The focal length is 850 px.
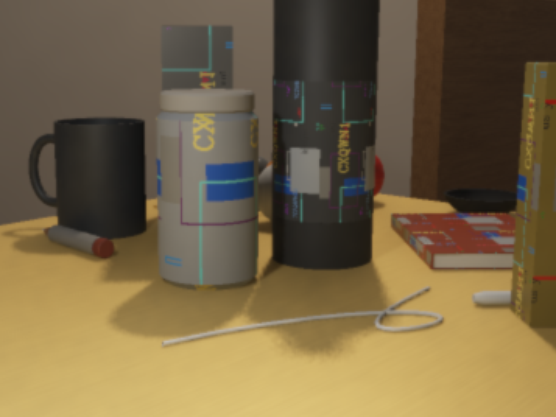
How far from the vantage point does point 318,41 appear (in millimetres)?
674

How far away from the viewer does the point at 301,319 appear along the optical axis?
570mm

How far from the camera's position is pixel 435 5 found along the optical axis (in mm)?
1828

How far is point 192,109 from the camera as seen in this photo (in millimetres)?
616

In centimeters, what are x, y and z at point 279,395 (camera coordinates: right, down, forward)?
(0.1, 9.9, 45.0)

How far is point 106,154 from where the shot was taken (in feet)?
2.61

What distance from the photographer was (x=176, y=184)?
2.060 feet

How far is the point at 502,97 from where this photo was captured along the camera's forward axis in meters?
2.08

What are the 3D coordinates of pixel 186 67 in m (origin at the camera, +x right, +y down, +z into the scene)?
(-0.082, -0.126, 0.755)

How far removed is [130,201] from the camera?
2.680ft

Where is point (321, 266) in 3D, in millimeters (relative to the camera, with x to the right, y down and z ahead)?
(36, 48, 707)

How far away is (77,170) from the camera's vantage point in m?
0.80
